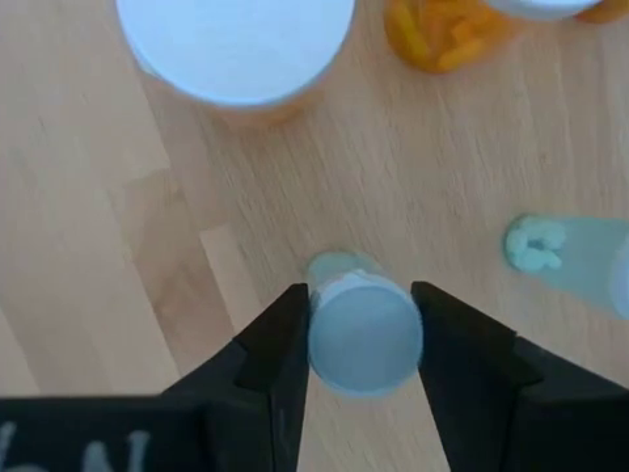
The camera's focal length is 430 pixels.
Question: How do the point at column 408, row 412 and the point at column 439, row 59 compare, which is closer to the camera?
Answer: the point at column 439, row 59

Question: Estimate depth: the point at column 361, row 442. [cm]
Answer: 16.2 centimetres

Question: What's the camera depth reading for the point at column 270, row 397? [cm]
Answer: 6.1 centimetres

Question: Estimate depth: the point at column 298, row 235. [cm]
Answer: 15.1 centimetres

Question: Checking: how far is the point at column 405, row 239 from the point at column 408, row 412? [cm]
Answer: 6.7 centimetres

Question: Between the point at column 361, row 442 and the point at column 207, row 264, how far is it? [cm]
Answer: 17.3 centimetres

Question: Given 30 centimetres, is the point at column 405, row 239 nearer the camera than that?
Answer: yep

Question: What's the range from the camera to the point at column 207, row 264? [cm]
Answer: 29.6 centimetres

